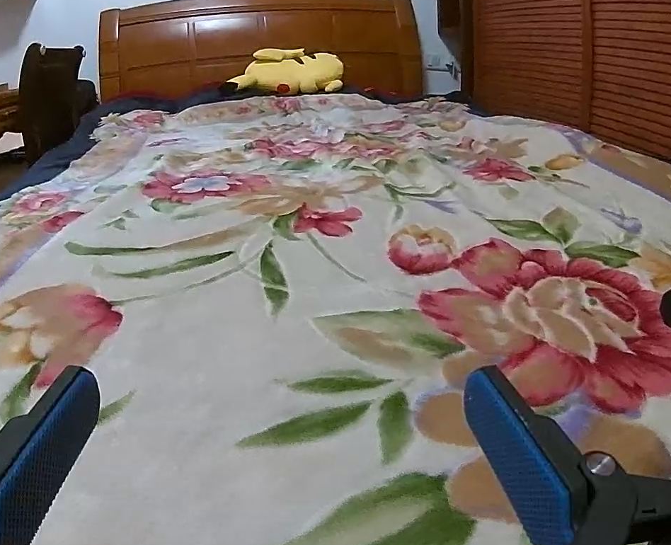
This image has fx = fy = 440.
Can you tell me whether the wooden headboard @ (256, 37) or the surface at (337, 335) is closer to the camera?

the surface at (337, 335)

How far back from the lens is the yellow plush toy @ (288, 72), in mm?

1460mm

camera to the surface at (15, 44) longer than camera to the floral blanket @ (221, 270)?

yes

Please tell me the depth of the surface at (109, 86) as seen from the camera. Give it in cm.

145.1cm

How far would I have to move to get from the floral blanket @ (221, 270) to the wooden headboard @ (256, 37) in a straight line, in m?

1.483m

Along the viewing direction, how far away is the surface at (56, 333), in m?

0.281m

